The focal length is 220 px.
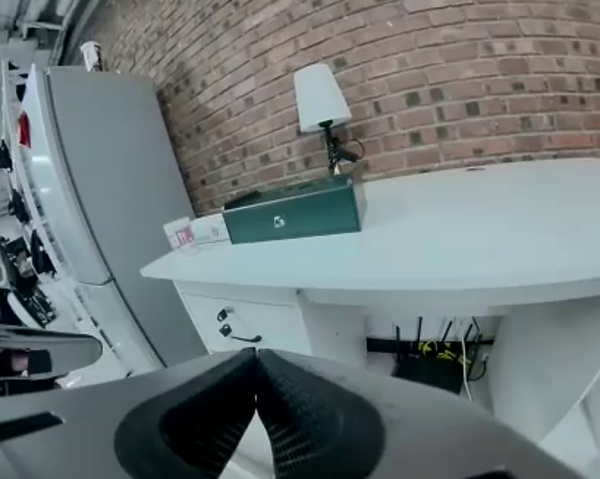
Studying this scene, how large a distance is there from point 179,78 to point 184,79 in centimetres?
3.5

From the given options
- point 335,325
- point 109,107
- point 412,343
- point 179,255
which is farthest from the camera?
point 412,343

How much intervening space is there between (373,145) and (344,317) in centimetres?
56.6

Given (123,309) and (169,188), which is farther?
(169,188)

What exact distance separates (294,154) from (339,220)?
0.589m

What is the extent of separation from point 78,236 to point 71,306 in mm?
1608

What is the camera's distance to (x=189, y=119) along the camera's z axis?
36.11 inches

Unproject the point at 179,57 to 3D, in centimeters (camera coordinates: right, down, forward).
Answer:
(-54.9, -91.2, 79.5)

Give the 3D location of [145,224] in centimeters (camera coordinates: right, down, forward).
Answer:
(-64.2, -6.2, 78.5)

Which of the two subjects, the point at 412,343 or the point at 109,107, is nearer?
the point at 109,107

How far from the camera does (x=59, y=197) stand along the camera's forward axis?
485 mm

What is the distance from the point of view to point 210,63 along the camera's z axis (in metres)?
0.775

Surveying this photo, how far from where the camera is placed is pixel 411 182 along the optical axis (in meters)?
0.622

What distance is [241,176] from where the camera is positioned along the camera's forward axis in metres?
0.955

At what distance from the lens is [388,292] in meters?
0.296

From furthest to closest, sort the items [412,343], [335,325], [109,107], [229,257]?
[412,343], [109,107], [335,325], [229,257]

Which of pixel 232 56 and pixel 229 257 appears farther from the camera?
pixel 232 56

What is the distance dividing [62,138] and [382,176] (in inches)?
45.20

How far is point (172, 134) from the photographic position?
0.984 meters

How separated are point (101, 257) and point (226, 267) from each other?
0.646m

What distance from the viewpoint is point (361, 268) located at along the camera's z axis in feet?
0.815

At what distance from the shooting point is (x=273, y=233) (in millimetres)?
389

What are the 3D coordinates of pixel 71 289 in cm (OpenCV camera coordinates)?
(-121.8, 28.7, 79.3)
